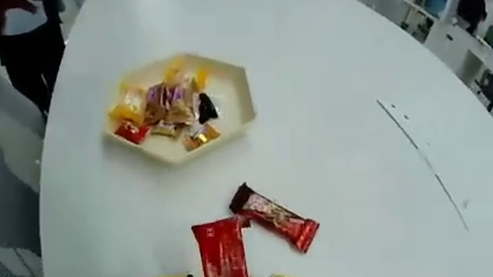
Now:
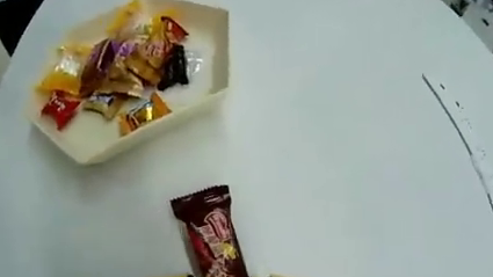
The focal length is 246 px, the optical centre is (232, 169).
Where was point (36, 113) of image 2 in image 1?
[113, 133]
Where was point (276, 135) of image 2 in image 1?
[283, 147]
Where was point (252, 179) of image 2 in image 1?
[273, 171]
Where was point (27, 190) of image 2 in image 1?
[107, 189]
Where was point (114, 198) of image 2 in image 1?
[188, 188]
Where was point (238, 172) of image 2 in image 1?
[264, 168]
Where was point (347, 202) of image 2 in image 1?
[330, 181]
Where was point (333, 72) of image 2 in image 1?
[313, 106]
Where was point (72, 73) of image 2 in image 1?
[138, 107]
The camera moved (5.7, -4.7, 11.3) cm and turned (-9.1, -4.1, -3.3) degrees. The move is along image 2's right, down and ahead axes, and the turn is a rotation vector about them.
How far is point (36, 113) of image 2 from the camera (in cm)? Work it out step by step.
In image 1: (113, 133)
Lens distortion: too large to triangulate
Estimated depth ≈ 16.9 cm
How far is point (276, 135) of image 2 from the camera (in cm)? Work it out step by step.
In image 1: (283, 147)
Lens distortion: small
Corrected for the turn = (283, 147) rotated by (9.1, 4.1, 3.3) degrees = (306, 110)
Disparity in x = 306 - 276 = 30 px
Pixels from centre = 306 - 232 = 74 px
Depth = (focal length * move right - pixels from centre * move ahead) / disparity = (246 * 5.7 - 74 * 11.3) / 30 = (1402.2 - 836.2) / 30 = 566 / 30 = 18.9 cm
